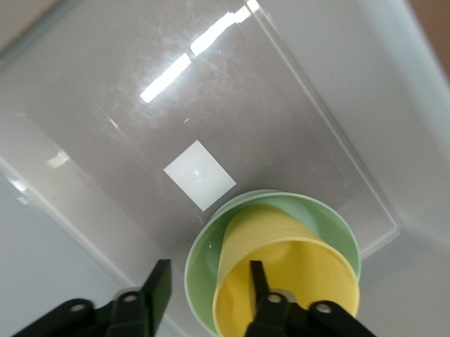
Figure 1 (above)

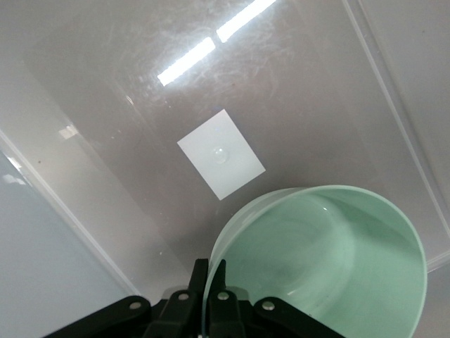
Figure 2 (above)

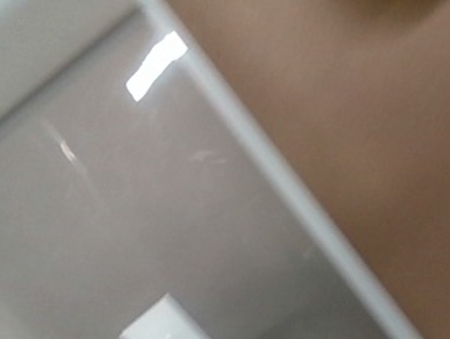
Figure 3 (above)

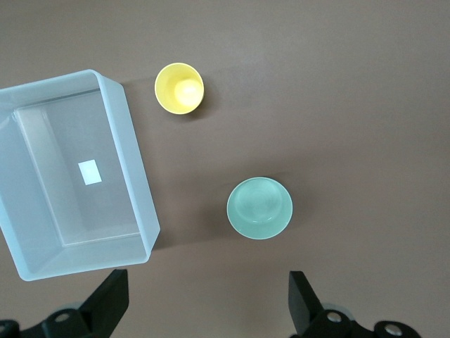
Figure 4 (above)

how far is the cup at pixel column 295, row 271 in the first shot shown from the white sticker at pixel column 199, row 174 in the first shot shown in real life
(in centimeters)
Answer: ~10.1 cm
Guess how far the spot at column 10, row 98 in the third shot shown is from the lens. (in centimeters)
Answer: ~32.4 cm
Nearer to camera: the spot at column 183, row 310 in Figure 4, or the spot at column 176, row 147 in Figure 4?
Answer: The spot at column 176, row 147 in Figure 4
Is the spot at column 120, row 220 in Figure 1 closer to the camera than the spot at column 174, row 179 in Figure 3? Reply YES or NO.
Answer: YES
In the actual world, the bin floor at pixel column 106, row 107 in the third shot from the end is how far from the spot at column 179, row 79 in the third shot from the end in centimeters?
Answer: ~4.5 cm
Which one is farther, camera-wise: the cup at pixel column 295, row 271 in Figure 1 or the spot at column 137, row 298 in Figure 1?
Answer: The cup at pixel column 295, row 271 in Figure 1
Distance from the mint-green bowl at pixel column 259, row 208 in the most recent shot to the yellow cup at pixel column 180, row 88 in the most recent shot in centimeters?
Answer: ~27.2 cm
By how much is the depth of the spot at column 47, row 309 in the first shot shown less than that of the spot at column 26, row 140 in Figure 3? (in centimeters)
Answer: 12.0 cm
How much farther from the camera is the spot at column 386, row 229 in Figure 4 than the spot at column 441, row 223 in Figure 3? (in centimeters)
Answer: 21.1 cm
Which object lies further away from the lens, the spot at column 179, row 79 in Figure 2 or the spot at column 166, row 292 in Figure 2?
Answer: The spot at column 166, row 292 in Figure 2
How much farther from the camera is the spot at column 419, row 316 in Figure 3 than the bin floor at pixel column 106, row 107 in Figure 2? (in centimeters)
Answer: 17.7 cm
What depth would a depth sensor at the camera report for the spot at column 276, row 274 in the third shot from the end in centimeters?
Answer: ~18.3 cm
